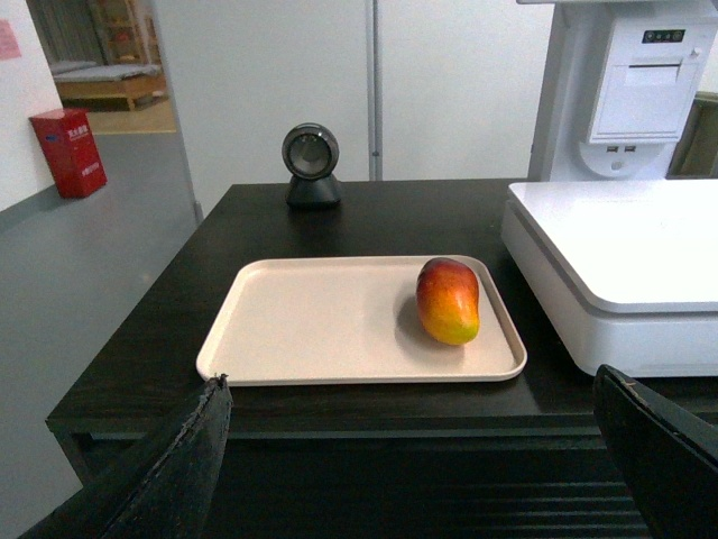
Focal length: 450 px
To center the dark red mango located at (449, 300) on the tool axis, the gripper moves 68 mm right and 160 mm down.
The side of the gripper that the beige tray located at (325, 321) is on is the left.
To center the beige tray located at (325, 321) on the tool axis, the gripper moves 52 mm left and 214 mm down.
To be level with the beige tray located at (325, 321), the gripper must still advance 317 mm.
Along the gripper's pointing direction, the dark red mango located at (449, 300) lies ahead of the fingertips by 275 mm.
